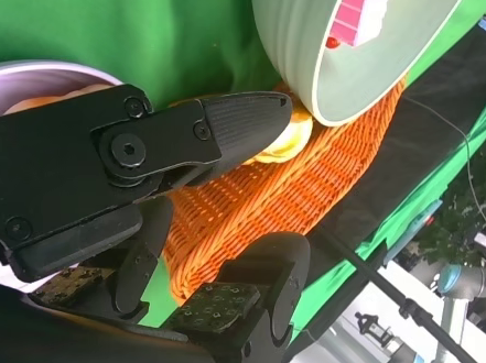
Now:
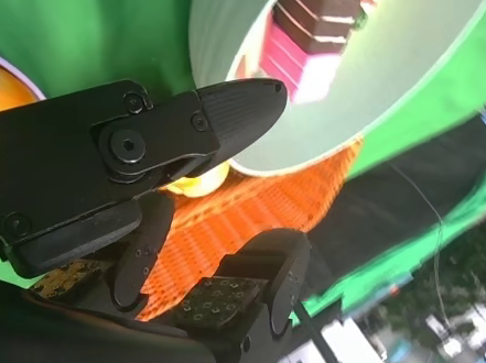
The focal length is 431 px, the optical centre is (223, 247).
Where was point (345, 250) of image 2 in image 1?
[381, 191]
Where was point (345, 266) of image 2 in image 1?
[385, 208]
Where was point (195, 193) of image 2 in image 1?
[289, 155]
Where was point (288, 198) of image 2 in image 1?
[339, 149]
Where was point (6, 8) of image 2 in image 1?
[100, 30]
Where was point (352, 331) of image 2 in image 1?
[395, 272]
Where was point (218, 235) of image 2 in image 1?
[283, 202]
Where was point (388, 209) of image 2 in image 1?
[411, 140]
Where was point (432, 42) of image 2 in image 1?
out of view
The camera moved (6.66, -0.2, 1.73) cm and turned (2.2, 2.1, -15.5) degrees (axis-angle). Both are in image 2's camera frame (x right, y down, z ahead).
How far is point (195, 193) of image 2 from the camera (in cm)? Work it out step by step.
Match in image 1: (289, 155)
Lens distortion: small
With the camera's turn undone = (289, 155) rotated by (-2.2, -2.1, 15.5) degrees = (292, 191)
Parallax in x = 292 - 195 = 97 px
Pixels from centre = 292 - 223 = 69 px
Depth = (focal length × move right - pixels from centre × move ahead) / parallax = (431 × 6.66 - 69 × 1.73) / 97 = (2870.46 - 119.37) / 97 = 2751.09 / 97 = 28.4 cm
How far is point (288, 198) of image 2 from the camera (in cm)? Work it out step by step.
Match in image 1: (339, 149)
Lens distortion: small
With the camera's turn undone = (339, 149) rotated by (-2.2, -2.1, 15.5) degrees = (341, 199)
Parallax in x = 341 - 288 = 53 px
Pixels from centre = 341 - 223 = 118 px
Depth = (focal length × move right - pixels from centre × move ahead) / parallax = (431 × 6.66 - 118 × 1.73) / 53 = (2870.46 - 204.14) / 53 = 2666.32 / 53 = 50.3 cm
